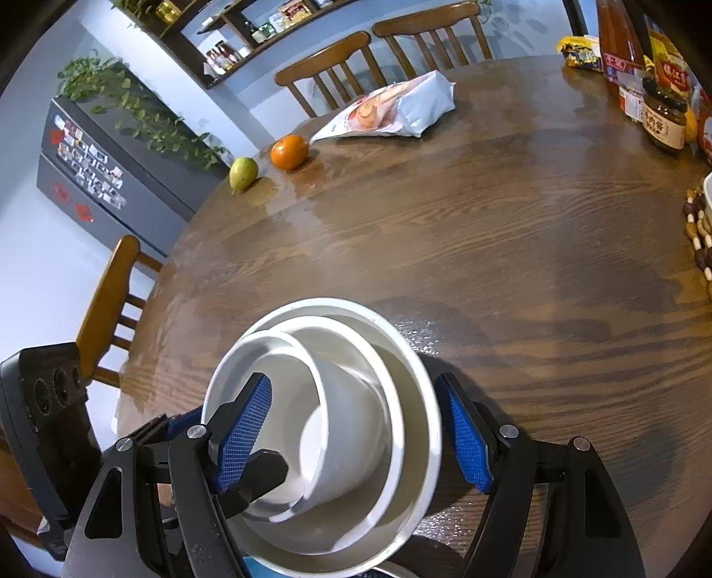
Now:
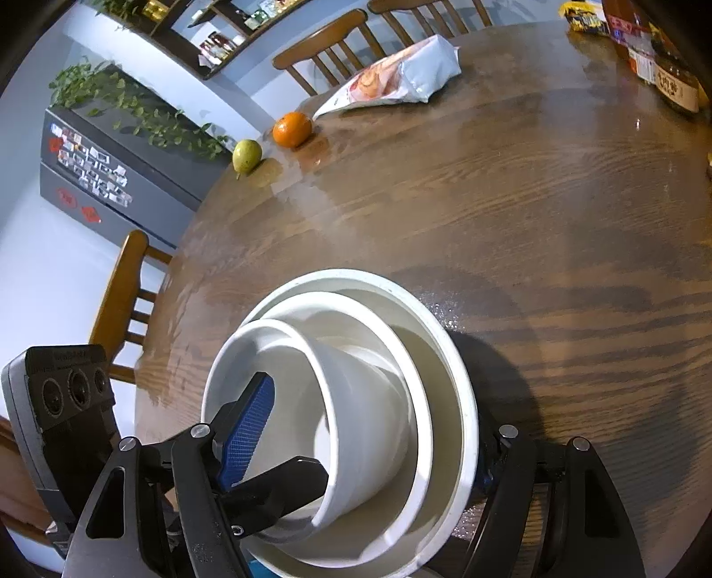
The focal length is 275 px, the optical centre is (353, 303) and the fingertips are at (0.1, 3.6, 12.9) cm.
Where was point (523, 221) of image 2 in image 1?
[497, 259]
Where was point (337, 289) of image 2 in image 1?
[327, 315]
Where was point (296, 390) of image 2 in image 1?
[289, 393]
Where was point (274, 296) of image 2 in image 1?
[273, 316]
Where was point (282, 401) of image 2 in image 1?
[278, 400]
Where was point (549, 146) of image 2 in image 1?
[529, 188]
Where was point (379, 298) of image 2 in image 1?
[364, 325]
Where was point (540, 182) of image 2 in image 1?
[516, 223]
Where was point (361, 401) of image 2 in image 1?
[348, 407]
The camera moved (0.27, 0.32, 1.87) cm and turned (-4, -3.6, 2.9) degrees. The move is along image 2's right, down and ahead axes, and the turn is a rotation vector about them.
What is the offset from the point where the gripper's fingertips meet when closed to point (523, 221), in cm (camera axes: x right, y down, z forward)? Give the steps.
In image 1: (497, 259)
Lens distortion: too large to triangulate
Depth: about 13.1 cm
Right of the camera: about 9.7 cm
Down from the camera: about -4.7 cm
Offset = (right, down, depth) - fingertips = (9.7, -4.7, 13.1) - (0.1, 3.6, 12.9) = (9.6, -8.3, 0.2) cm
Is that point where the fingertips would close? no
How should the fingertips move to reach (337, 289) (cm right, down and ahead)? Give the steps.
In image 1: (327, 315)
Lens distortion: small
With the camera's turn undone = (327, 315) rotated by (4, 3.6, -2.9) degrees = (345, 297)
Shift in x = 345 - 337 = 8 px, too small to triangulate
Depth: about 12.0 cm
Right of the camera = (x - centre x) * depth / focal length = (337 - 353) * 12.0 / 275 = -0.7 cm
Down from the camera = (y - centre y) * depth / focal length = (289 - 303) * 12.0 / 275 = -0.6 cm
Offset = (right, down, depth) - fingertips = (-0.7, -0.6, 12.0) - (0.1, 3.6, 12.9) = (-0.8, -4.2, -0.9) cm
Is that point where the fingertips would close? no
